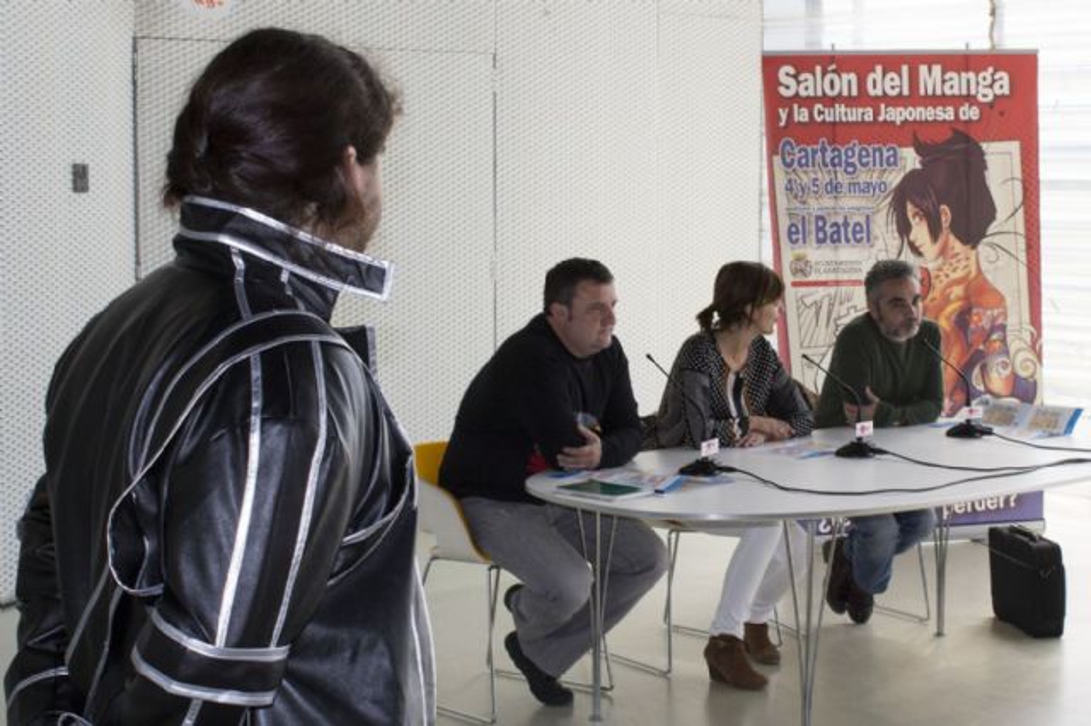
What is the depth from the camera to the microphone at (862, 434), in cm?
415.6
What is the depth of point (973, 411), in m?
4.582
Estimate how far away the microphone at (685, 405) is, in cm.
380.9
